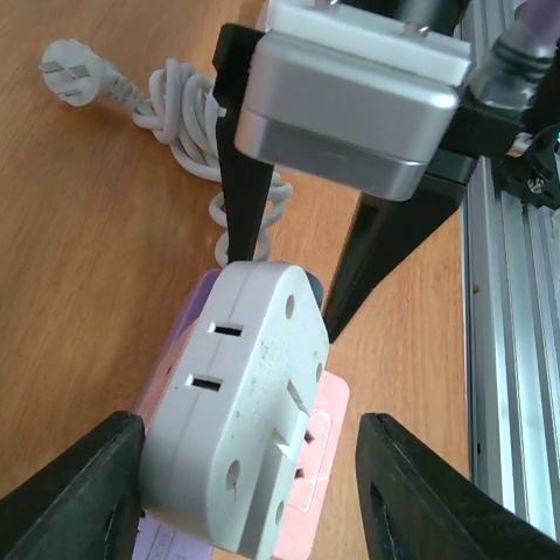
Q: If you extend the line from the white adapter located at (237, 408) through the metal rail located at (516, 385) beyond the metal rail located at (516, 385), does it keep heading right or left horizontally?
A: right
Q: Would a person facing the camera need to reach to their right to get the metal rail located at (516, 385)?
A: no
